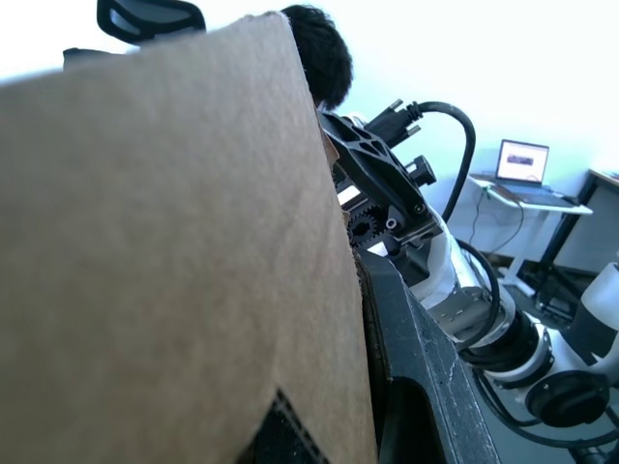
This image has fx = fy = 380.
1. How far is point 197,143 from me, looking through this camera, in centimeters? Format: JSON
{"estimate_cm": 5.0}
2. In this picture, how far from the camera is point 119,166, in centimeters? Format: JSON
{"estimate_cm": 4.1}
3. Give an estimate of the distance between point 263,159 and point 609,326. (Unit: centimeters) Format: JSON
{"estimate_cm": 34.8}
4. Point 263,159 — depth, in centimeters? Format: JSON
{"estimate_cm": 6.2}
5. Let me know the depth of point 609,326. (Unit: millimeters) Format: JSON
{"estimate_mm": 294}
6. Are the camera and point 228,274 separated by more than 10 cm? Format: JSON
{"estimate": false}
